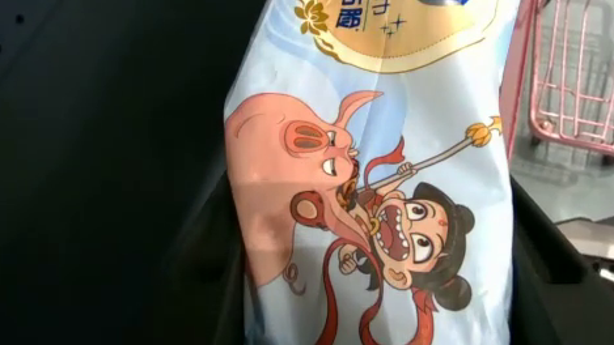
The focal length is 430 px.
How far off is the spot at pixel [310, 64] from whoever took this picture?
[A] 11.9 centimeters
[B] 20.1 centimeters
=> A
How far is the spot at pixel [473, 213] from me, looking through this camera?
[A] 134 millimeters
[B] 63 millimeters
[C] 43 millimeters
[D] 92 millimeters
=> D
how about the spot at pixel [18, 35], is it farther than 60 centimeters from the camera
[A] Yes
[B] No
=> B
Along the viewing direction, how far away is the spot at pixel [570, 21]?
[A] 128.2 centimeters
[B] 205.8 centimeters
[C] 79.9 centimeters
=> A
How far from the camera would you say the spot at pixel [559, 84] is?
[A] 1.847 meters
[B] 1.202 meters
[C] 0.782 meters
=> B
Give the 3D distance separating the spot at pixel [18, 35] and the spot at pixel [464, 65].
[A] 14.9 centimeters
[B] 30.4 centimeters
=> B
